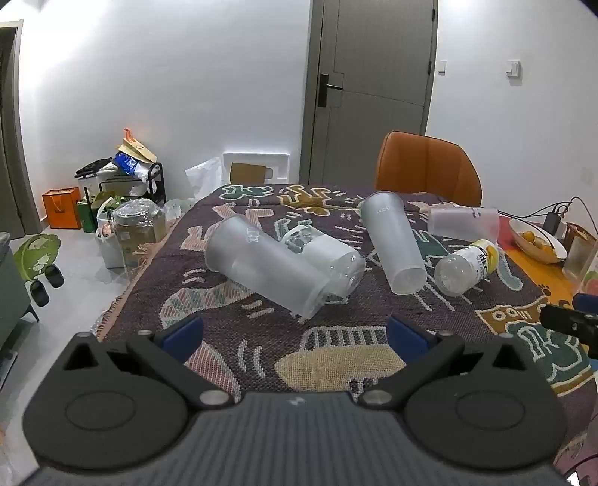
Query: I'm trying to figure out how much farther back the spot at pixel column 452, row 110 is than the spot at pixel column 530, row 197. Any idea?
Result: 0.53 m, approximately.
Query: Please compute the straight-line distance between the spot at pixel column 388, row 268 and the spot at pixel column 475, row 197.
Result: 0.81 m
Query: Straight-line distance, the spot at pixel column 530, row 197 to the spot at pixel column 452, row 110?
Result: About 0.84 m.
Query: How much extra distance from the camera does the spot at pixel column 161, row 194 have compared with the spot at pixel column 475, row 197?
Result: By about 0.92 m.
Query: Which of the spot at pixel column 388, row 268 and the spot at pixel column 116, row 163 is at the front, depth-wise?
Result: The spot at pixel column 388, row 268 is closer.
Query: In three-dimensional space, how far apart are the spot at pixel column 116, row 163 and the spot at pixel column 161, row 194?
Result: roughly 0.43 m
